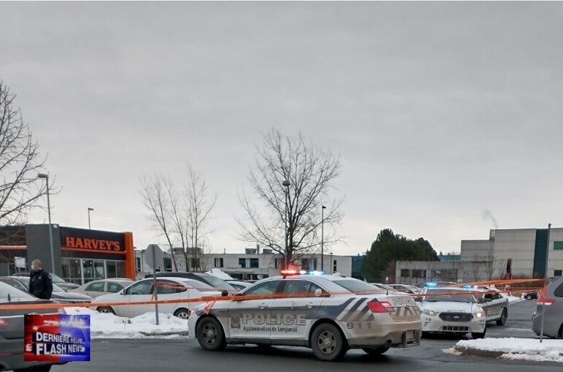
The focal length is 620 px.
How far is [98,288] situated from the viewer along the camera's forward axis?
23168 mm

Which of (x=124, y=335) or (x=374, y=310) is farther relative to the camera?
(x=124, y=335)

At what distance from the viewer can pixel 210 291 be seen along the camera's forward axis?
18.3 m

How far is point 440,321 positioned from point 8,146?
14.1 m

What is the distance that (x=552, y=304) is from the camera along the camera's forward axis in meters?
12.7

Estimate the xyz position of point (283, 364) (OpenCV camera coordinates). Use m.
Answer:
(0.03, 3.03, 10.47)

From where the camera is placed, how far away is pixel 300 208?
102 ft

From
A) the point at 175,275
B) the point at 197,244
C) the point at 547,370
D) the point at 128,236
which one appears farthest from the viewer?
the point at 128,236

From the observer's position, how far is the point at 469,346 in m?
11.6

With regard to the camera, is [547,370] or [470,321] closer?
[547,370]

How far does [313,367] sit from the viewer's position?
33.1 ft

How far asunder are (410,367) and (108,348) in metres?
6.45

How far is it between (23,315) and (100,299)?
11393 mm

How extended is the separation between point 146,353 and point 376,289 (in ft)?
15.0

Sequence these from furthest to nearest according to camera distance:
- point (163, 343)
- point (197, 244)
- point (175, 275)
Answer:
point (197, 244) > point (175, 275) > point (163, 343)

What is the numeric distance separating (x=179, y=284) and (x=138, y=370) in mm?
8445

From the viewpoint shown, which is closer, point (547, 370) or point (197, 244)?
point (547, 370)

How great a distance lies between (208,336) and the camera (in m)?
12.2

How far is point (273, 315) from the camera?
447 inches

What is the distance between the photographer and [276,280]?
38.7 ft

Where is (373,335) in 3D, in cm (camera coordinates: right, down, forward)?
(153, 249, 1029)

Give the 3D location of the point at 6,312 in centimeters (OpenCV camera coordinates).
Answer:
(-339, 156, 761)

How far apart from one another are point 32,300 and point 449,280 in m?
73.4
